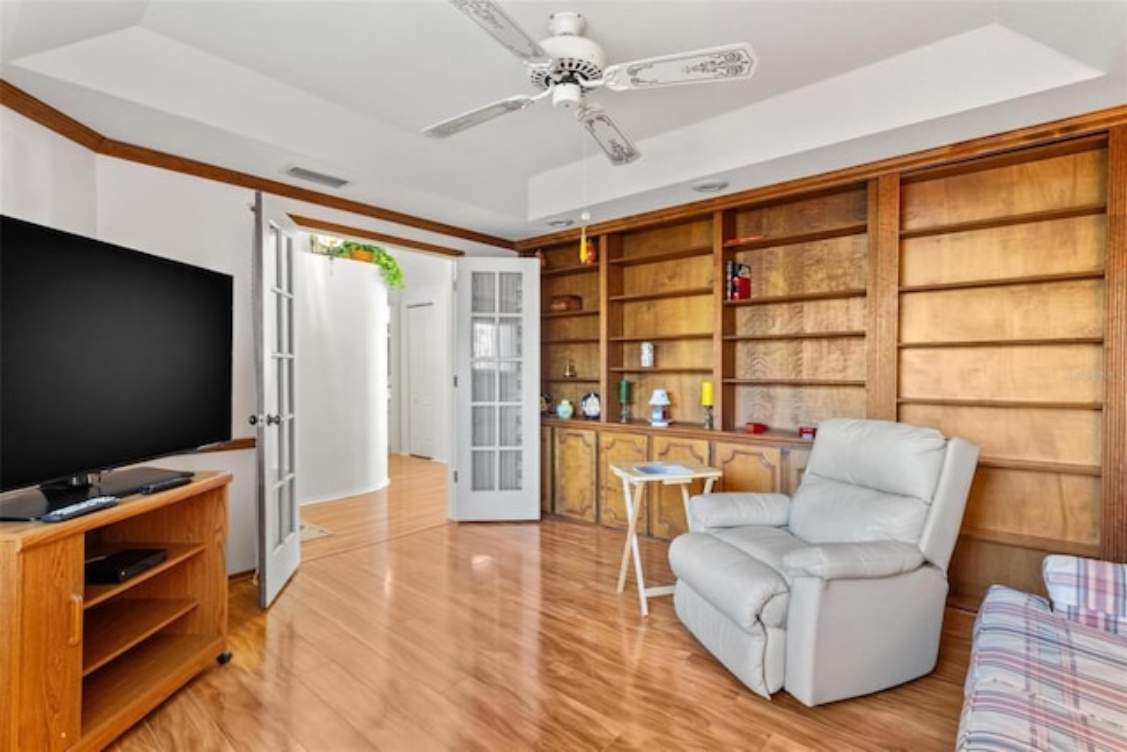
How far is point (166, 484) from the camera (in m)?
2.045
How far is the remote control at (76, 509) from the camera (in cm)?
168.3
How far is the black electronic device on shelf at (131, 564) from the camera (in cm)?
195.2
